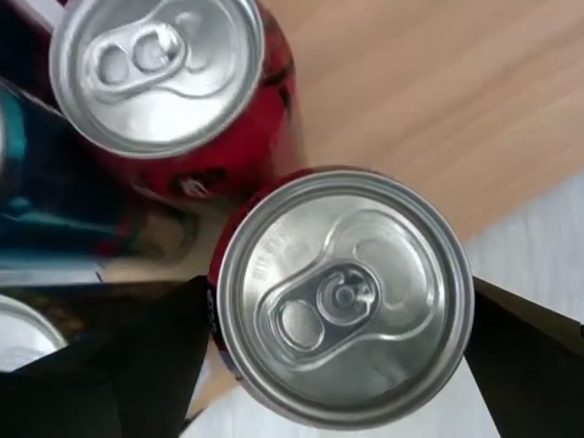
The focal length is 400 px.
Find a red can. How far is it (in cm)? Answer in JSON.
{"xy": [172, 71], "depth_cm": 9.3}
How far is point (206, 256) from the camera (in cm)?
20.9
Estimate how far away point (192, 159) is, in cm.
9.5
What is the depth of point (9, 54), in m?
0.125
